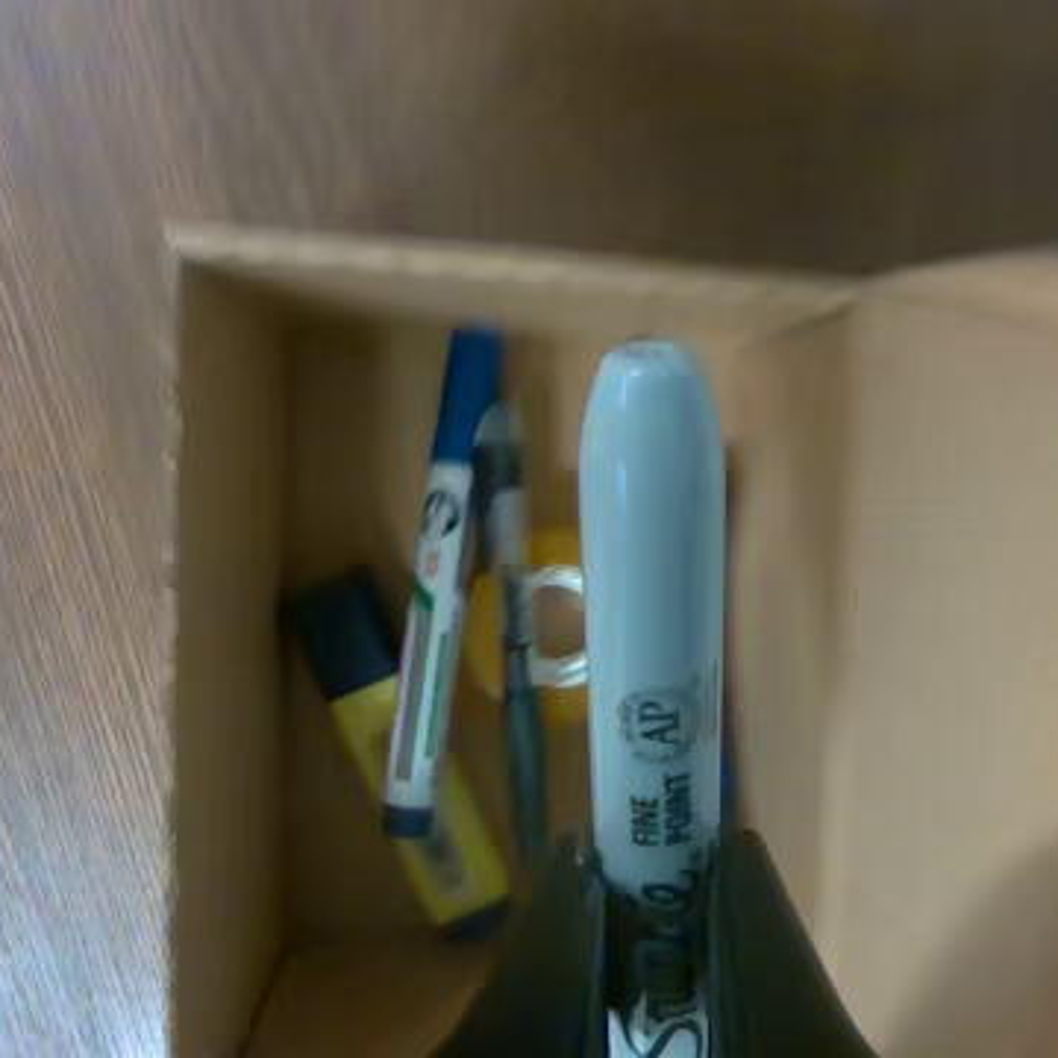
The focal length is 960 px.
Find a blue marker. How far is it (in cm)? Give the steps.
Pixel: (474, 368)
Opposite edges: (403, 837), (478, 331)
Size in the image = √((478 - 403)² + (837 - 331)²) = 512 px
Actual size ≈ 14.1 cm
Distance from the camera = focal length × actual size / size in the image = 960 × 14.1 / 512 = 26.4 cm
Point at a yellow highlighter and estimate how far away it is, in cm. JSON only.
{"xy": [454, 865], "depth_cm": 27.5}
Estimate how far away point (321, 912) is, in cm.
28.2
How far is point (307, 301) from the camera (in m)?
0.25
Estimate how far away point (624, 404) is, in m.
0.07
